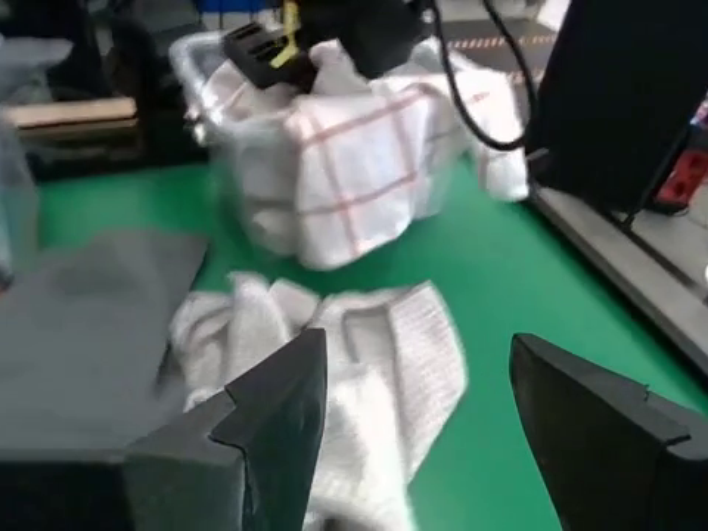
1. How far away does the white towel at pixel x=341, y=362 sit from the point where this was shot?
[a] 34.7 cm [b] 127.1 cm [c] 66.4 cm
[a] 34.7 cm
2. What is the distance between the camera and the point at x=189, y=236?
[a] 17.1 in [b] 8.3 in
[a] 17.1 in
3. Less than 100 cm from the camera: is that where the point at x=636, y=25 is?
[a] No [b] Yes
[a] No
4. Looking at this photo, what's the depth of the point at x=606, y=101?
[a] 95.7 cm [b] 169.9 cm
[b] 169.9 cm
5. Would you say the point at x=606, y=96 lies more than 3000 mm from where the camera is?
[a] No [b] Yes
[a] No
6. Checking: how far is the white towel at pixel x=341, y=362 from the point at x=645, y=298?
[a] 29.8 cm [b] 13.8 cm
[a] 29.8 cm
